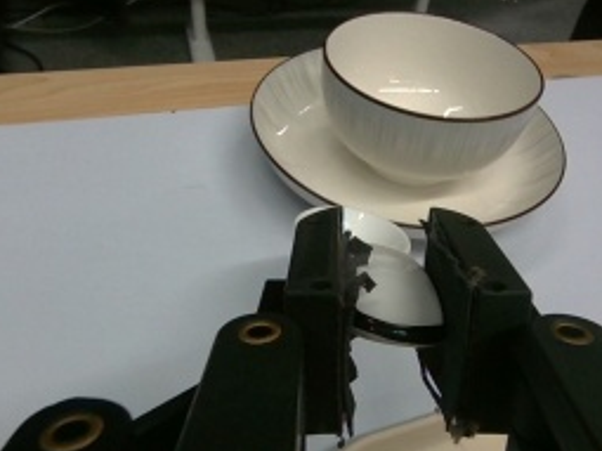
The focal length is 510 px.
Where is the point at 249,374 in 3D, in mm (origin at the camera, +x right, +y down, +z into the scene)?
(-6, 19, 65)

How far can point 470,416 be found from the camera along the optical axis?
0.082 meters

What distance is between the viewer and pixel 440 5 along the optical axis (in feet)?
6.599

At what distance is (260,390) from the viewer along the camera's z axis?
0.204 feet

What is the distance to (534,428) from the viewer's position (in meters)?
0.071

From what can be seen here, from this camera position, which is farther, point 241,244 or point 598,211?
point 598,211

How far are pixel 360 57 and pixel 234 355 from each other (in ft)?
0.841

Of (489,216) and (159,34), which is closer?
(489,216)

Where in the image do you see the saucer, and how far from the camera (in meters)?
[527,171], 0.290 meters

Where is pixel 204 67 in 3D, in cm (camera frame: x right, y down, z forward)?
(-7.7, -12.8, 42.3)

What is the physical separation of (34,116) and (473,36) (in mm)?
290

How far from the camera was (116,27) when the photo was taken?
1.826 meters

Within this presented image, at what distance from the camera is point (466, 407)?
82 mm

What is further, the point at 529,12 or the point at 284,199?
the point at 529,12

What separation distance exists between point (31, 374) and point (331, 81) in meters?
0.181

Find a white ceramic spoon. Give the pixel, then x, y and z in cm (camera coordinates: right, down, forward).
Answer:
(393, 291), at (1.8, 1.3, 9.6)

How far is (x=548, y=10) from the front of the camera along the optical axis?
206.2cm

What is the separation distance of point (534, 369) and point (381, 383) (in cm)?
15.1

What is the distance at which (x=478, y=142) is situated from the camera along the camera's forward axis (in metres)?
0.232

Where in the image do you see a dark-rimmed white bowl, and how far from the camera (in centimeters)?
(433, 95), 30.8 centimeters
